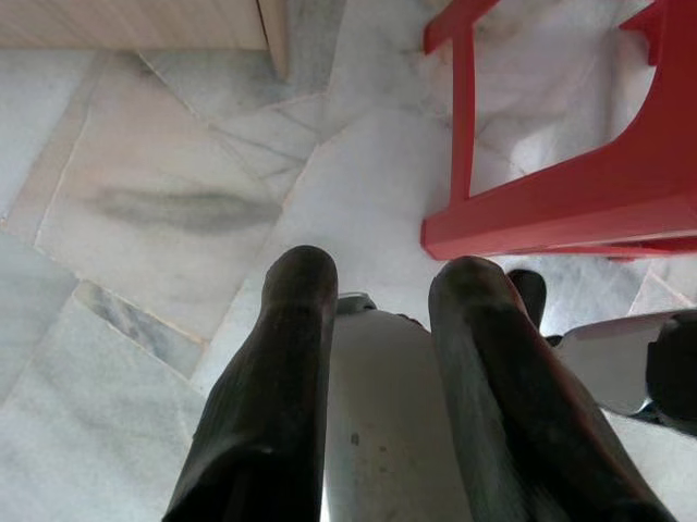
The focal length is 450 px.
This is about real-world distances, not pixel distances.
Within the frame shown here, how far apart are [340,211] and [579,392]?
0.578m

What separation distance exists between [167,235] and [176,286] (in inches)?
2.87

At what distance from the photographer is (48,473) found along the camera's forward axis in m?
0.620

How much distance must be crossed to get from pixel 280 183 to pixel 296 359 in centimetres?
58.2

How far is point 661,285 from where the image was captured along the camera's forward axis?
690 millimetres

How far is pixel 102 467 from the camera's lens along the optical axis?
624mm

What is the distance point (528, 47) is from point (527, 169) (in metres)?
0.177

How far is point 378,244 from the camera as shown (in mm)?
639

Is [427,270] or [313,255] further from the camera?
[427,270]

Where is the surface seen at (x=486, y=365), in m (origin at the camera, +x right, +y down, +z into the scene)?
(0.020, 0.016, 0.067)

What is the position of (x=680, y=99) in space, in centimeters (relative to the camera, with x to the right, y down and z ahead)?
(18.5, -9.0, 24.9)

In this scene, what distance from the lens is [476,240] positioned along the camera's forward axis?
1.581ft

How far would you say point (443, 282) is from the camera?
96 mm

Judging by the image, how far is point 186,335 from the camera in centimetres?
62.4

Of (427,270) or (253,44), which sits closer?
(253,44)

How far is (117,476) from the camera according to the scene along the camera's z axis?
2.054ft

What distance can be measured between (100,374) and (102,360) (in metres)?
0.020

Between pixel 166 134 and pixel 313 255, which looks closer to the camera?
pixel 313 255

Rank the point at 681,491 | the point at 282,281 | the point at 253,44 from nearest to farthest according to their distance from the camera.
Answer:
1. the point at 282,281
2. the point at 253,44
3. the point at 681,491

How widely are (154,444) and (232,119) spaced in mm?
474

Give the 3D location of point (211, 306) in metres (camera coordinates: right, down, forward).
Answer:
(-0.199, 0.067, 0.626)

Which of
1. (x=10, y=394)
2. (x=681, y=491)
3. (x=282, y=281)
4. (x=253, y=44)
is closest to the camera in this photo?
(x=282, y=281)

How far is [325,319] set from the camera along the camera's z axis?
8.0cm
